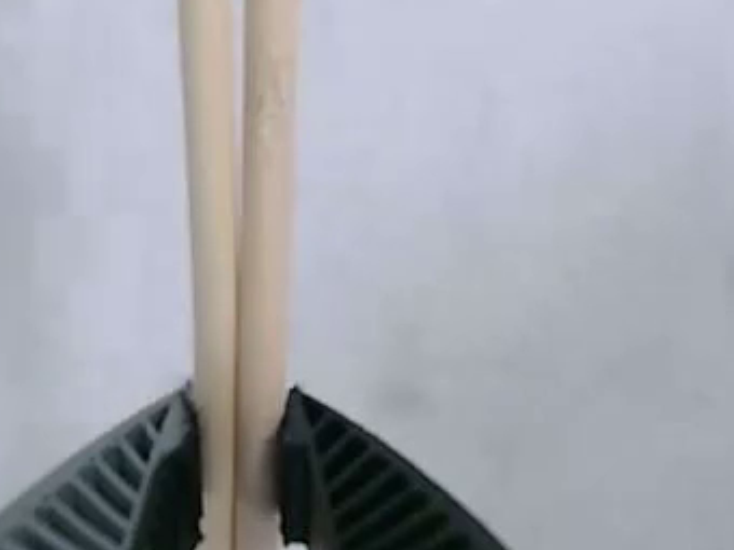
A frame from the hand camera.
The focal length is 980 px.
(1) In this picture, how far from the camera is the surface at 551,387?
Solution: 220 millimetres
(2) In this picture, how far from the camera is the surface at 342,104?
Solution: 207 millimetres
(3) In this picture, how far from the camera is the surface at 417,128?
Solution: 209 millimetres
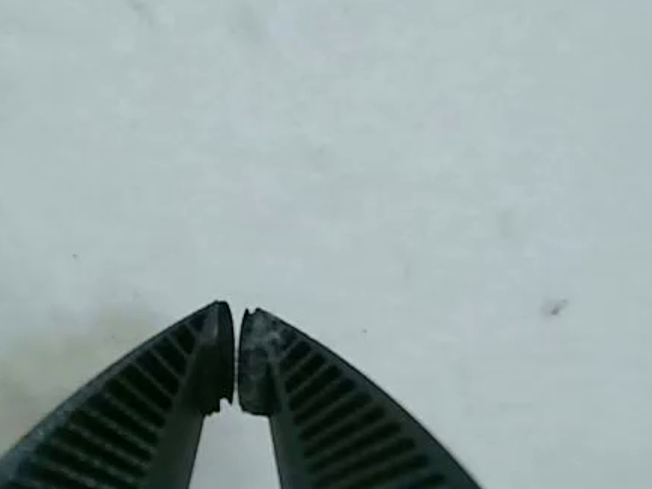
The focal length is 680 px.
(4) In this picture, how far from the camera is the surface at 595,376?
Solution: 190 millimetres
(5) In this picture, how far from the camera is the surface at 276,232?
Solution: 166 millimetres
(6) In this picture, how far from the camera is the surface at 450,113?
Solution: 185 millimetres
